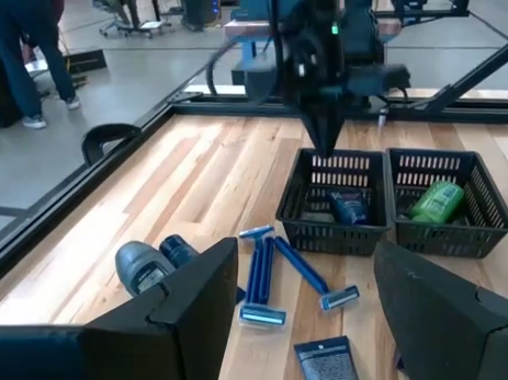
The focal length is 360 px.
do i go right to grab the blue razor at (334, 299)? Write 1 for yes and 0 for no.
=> 1
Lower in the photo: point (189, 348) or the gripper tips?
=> Point (189, 348) is lower in the photo.
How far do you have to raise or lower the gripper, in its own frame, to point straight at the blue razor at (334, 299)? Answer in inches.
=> Move 5.4 in down.
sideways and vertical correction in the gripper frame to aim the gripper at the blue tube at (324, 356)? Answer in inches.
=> You'd move 1.1 in right and 6.1 in down.
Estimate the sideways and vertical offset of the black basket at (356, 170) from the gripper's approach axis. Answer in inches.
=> Shift 3.6 in right and 2.6 in down.
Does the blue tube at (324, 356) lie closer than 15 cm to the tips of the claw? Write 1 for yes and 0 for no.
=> 0
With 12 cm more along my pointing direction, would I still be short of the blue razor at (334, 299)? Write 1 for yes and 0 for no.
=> 1
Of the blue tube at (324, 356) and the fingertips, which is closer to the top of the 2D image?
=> The fingertips are closer to the top edge than the blue tube at (324, 356).
